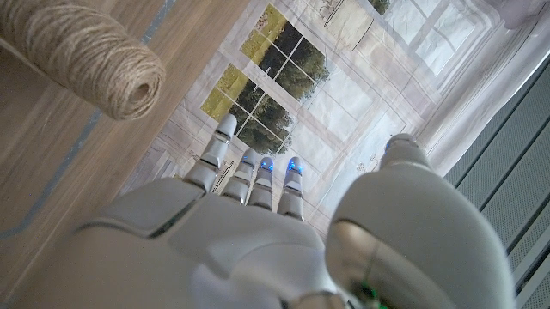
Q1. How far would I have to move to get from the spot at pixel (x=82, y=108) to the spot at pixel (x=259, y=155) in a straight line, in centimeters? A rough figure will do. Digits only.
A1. 40

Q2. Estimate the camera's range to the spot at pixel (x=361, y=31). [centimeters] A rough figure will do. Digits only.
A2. 57

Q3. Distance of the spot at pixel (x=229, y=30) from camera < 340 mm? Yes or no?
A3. no

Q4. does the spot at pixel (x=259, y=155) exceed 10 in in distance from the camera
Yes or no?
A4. yes

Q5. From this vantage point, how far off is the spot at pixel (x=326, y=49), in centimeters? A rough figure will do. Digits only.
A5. 57

